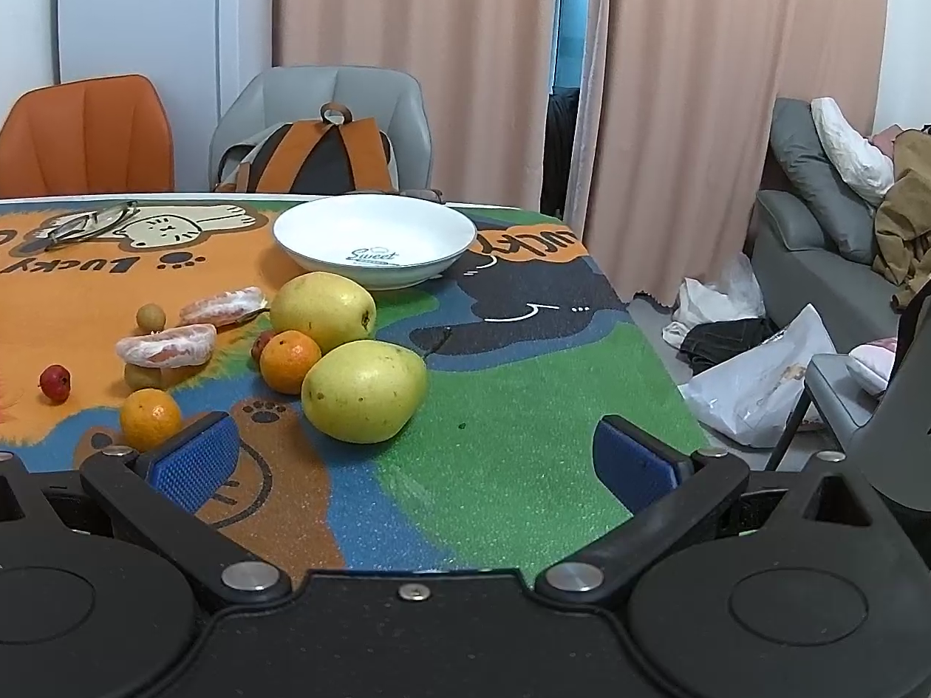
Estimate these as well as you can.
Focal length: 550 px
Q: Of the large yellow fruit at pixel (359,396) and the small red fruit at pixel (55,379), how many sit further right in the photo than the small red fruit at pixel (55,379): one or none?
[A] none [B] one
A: B
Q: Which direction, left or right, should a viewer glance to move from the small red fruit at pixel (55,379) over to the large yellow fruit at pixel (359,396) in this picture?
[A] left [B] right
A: B
